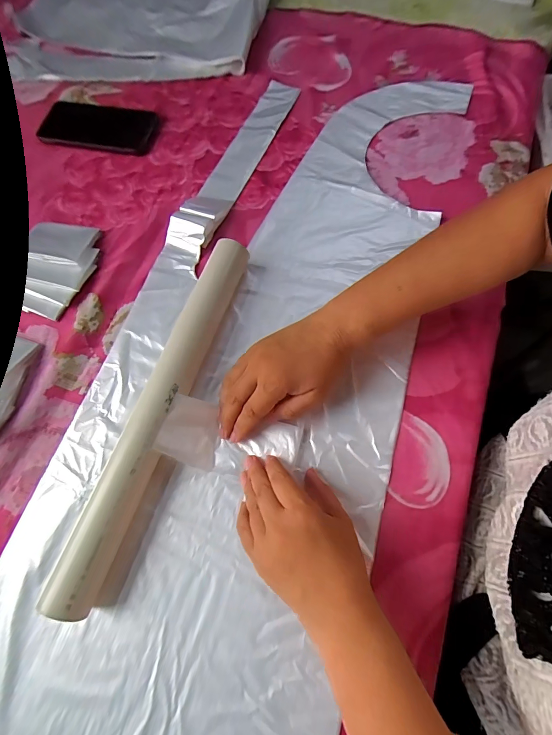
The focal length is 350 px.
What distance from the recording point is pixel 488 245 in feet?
0.879

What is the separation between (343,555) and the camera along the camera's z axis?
0.248 metres

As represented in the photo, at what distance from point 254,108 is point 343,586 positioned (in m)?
0.574

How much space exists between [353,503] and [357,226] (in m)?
0.307

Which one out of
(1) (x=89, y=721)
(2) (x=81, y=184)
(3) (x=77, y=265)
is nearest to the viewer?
(1) (x=89, y=721)

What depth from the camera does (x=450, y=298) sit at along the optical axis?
0.969 ft

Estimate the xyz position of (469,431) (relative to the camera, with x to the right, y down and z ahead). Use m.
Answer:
(0.183, 0.061, 0.331)

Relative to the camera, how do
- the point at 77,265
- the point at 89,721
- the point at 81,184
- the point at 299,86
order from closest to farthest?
the point at 89,721
the point at 77,265
the point at 81,184
the point at 299,86

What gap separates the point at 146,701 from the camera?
0.264 m

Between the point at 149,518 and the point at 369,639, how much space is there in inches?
7.64

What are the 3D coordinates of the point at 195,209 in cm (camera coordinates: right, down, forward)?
(-9.6, -18.9, 41.7)

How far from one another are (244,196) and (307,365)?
267 mm

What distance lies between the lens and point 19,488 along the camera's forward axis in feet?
1.061

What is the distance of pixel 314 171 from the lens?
1.458 feet

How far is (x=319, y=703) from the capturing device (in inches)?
10.14

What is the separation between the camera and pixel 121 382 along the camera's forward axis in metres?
0.356

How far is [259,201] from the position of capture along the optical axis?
43.5 centimetres

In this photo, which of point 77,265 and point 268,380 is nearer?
point 268,380

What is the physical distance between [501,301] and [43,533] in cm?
50.2

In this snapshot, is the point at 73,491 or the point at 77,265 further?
the point at 77,265

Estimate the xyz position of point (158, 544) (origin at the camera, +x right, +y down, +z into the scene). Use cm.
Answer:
(-10.1, 15.2, 29.9)

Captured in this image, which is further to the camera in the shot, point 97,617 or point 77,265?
point 77,265

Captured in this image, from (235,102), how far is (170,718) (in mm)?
683
